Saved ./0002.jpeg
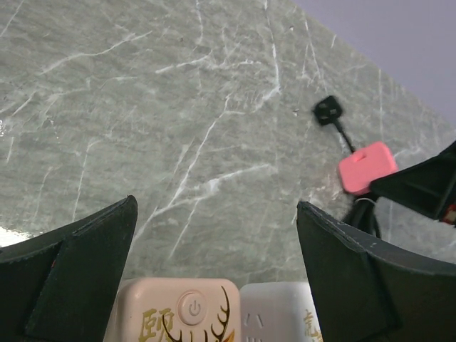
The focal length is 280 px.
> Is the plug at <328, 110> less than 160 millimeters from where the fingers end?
Nope
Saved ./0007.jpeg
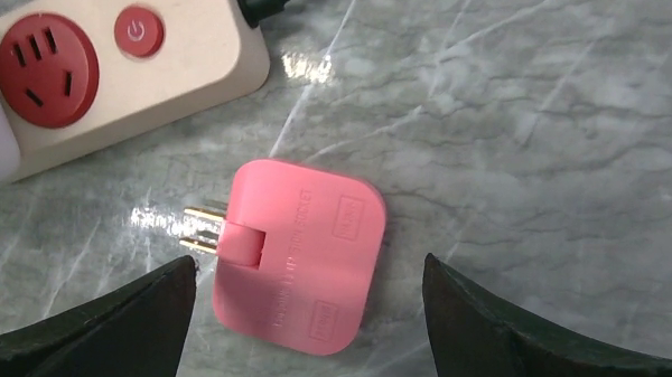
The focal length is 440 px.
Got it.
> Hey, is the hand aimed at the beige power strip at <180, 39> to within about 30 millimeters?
Nope
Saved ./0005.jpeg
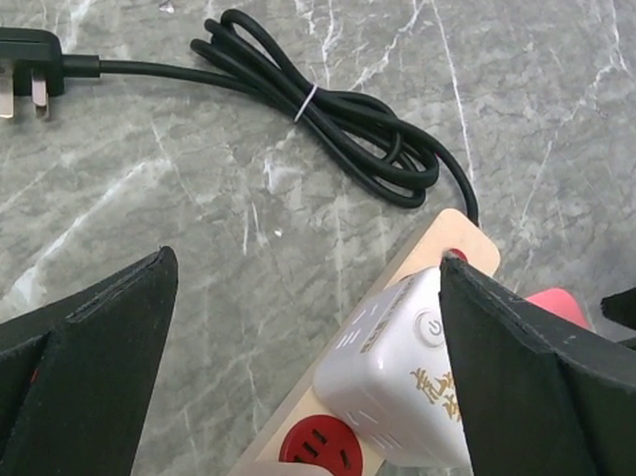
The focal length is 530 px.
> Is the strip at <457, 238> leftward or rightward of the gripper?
right
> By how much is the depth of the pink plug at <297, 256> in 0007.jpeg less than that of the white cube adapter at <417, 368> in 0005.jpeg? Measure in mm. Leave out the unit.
29
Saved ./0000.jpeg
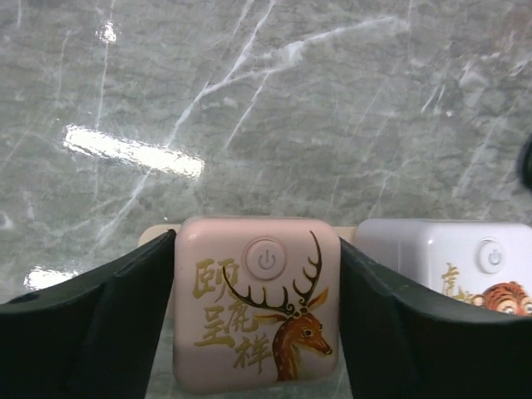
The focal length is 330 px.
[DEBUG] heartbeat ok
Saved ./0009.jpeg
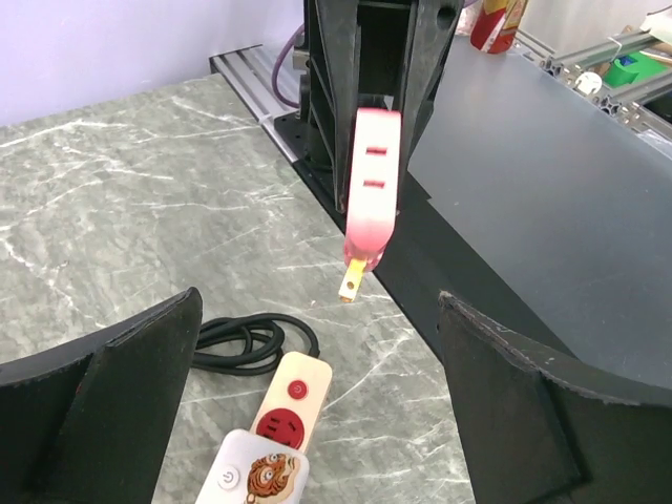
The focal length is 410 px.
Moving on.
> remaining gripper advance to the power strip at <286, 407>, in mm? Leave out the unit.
32
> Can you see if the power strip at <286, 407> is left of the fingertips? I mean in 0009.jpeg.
Yep
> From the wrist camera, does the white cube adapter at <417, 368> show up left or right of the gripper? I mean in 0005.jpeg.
right
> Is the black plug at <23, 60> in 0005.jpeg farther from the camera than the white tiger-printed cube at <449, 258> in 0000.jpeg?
Yep
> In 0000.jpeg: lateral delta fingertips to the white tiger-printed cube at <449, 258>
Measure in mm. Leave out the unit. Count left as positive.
-76
